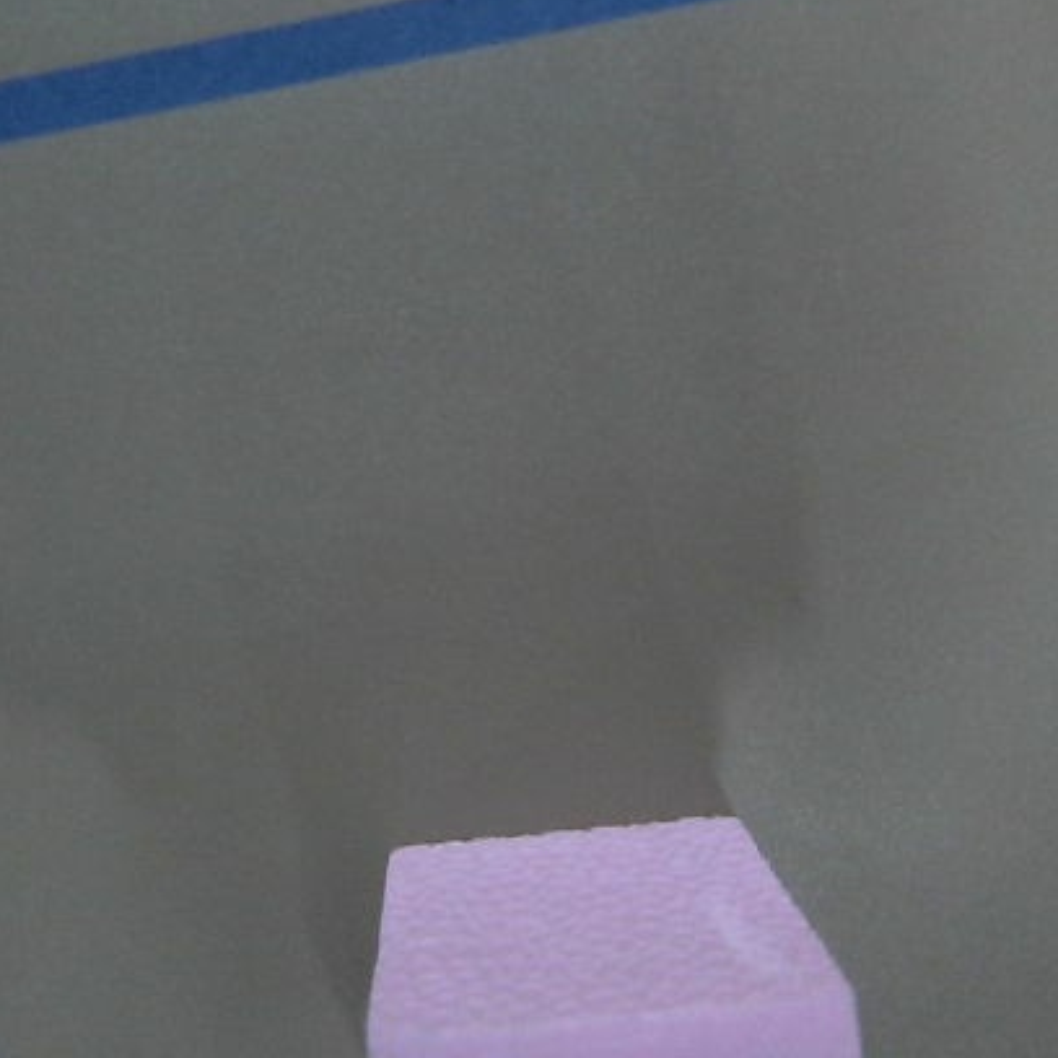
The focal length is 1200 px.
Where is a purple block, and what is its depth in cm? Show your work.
Position in the image: (644, 940)
Endpoints: (382, 937), (815, 937)
Size in the image = 815 − 382 = 433 px
Real size ≈ 6.0 cm
Depth = focal length × real size ÷ size in the image = 1200 × 6.0 ÷ 433 = 16.6 cm
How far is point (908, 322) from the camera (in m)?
0.20
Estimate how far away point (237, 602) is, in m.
0.21
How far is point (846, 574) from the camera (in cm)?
20.8
